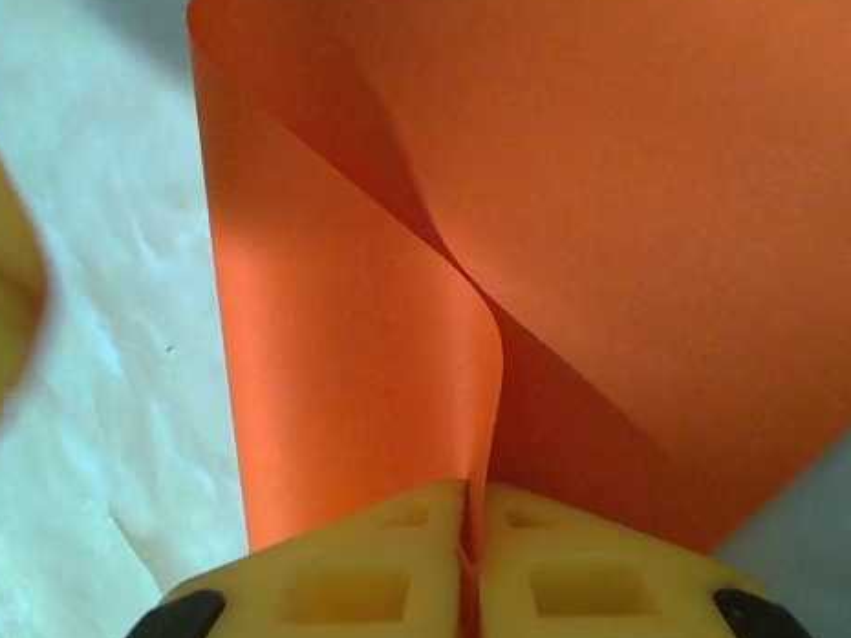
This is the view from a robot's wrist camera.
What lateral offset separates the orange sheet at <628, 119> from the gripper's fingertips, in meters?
0.017 right
